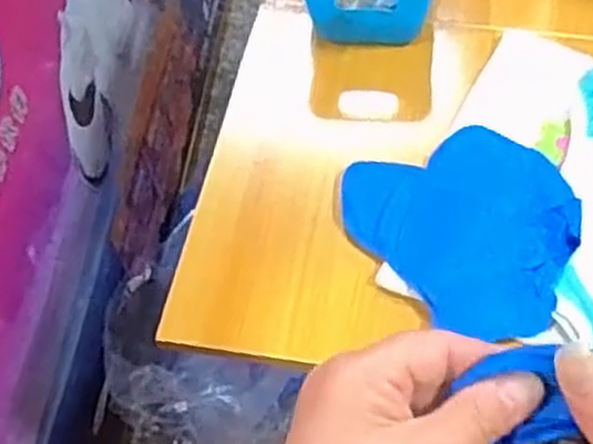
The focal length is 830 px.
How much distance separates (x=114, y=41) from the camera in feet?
2.78

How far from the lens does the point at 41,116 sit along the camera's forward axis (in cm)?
70.7

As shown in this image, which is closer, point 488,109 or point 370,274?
point 370,274

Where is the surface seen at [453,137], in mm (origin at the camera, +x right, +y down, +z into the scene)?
(110, -59, 577)

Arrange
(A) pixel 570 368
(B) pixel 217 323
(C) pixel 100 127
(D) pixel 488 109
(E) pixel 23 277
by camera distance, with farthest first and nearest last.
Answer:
(C) pixel 100 127
(E) pixel 23 277
(D) pixel 488 109
(B) pixel 217 323
(A) pixel 570 368

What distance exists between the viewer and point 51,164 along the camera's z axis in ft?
2.40

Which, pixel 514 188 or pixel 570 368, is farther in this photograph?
pixel 514 188

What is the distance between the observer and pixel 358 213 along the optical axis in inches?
21.52

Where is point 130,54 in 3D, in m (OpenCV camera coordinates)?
(-0.173, -0.174, 0.897)

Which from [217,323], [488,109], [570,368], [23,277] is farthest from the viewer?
[23,277]

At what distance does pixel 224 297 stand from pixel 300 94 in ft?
0.62

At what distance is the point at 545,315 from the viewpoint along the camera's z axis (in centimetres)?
49.2

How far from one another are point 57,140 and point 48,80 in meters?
0.05

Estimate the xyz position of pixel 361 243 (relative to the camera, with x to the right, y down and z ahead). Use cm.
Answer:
(4.3, 1.4, 53.5)

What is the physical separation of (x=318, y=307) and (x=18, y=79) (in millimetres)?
317

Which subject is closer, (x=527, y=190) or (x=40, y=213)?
(x=527, y=190)

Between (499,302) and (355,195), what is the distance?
0.12 m

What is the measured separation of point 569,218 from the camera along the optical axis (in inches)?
20.38

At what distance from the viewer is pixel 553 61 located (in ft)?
1.93

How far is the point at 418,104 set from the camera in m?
0.66

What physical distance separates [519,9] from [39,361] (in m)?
0.49

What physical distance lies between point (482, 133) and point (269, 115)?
15.4 cm

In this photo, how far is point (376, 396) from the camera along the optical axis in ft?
1.01
